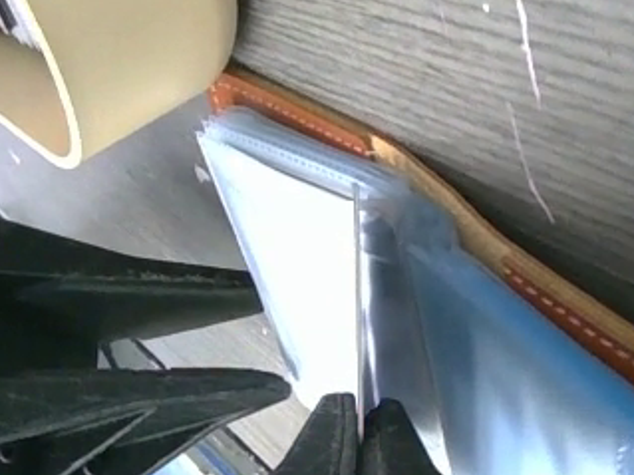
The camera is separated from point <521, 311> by 140 mm.
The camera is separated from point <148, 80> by 165 mm.
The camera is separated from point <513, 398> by 143 mm.
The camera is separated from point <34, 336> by 260 mm.
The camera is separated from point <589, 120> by 116 mm.
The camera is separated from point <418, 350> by 157 mm.
